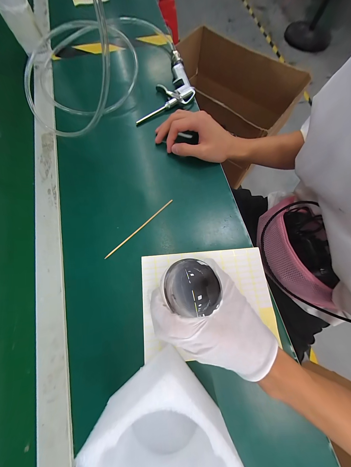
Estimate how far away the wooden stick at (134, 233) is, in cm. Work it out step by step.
Edge pixels: (105, 258), (172, 199)
Real span ≈ 15.2 cm
Span in the image = √((172 − 105)² + (258 − 199)²) = 89 px
Focal length ≈ 170 px
Distance = focal length × real span / span in the image = 170 × 15.2 / 89 = 29.0 cm
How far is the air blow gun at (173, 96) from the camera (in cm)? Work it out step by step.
Edge pixels: (175, 49), (136, 126)
Real span ≈ 18.6 cm
Span in the image = √((175 − 136)² + (126 − 49)²) = 86 px
Distance = focal length × real span / span in the image = 170 × 18.6 / 86 = 36.8 cm
